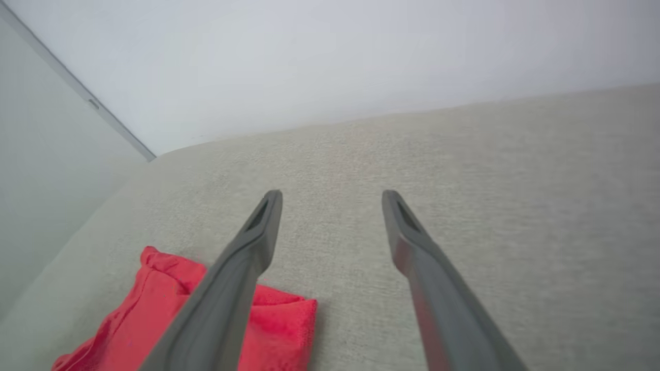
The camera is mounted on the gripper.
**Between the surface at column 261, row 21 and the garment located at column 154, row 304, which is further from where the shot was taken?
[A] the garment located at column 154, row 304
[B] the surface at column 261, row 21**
[B] the surface at column 261, row 21

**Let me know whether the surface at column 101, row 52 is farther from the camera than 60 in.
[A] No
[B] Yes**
[A] No

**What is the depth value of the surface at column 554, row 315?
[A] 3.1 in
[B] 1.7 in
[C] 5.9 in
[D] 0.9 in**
[C] 5.9 in

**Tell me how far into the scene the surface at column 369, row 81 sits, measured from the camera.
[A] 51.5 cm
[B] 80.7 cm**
[A] 51.5 cm

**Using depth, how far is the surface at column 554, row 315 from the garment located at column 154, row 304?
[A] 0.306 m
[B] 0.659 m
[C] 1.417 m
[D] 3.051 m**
[A] 0.306 m

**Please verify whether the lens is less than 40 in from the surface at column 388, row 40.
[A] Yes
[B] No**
[A] Yes

